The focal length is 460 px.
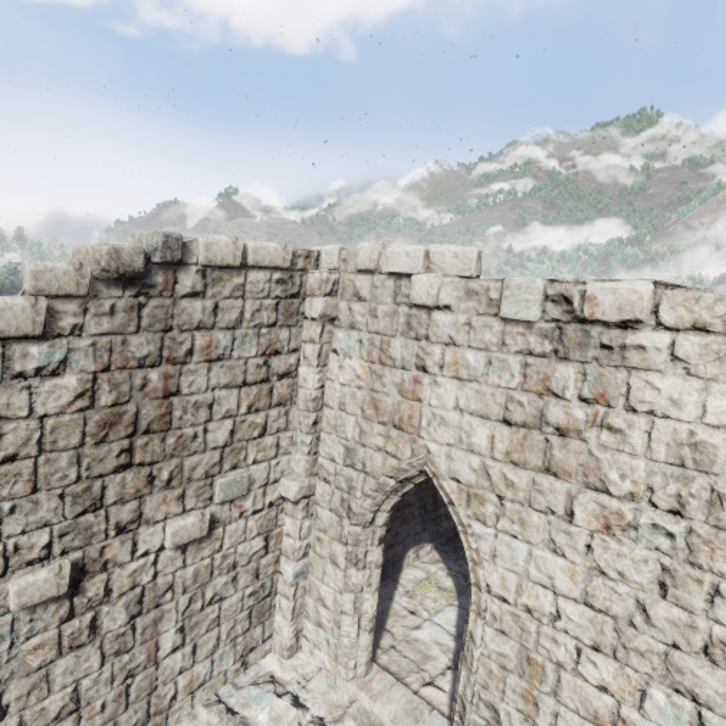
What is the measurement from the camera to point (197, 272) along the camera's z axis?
5.66 metres

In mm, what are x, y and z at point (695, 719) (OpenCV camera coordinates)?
(3027, 3269, 4475)

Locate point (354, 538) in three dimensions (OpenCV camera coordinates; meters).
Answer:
(-0.15, 2.63, 6.94)

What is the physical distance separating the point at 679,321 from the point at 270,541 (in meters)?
6.28

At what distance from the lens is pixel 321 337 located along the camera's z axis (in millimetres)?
6936

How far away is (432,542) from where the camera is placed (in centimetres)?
1173

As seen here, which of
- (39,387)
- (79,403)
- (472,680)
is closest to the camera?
(39,387)

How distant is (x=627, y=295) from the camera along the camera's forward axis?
14.7ft

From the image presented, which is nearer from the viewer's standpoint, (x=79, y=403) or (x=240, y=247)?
(x=79, y=403)

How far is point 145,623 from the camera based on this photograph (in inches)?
235

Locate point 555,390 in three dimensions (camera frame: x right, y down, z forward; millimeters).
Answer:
(2035, 291, 5049)

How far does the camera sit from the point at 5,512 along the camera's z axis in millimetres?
4518

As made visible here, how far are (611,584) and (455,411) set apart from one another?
7.63ft

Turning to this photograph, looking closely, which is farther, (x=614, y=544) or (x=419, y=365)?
(x=419, y=365)

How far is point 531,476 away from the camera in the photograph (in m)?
5.23

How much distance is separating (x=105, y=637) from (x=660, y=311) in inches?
283

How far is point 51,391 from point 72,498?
1.27 m

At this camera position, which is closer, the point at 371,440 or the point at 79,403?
the point at 79,403

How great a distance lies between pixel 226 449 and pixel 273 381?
1.19 metres

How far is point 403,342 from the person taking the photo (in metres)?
6.24

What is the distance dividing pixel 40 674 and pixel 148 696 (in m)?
1.69

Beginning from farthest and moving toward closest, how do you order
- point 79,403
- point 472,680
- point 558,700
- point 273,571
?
point 273,571, point 472,680, point 558,700, point 79,403

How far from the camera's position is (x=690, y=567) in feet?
14.4
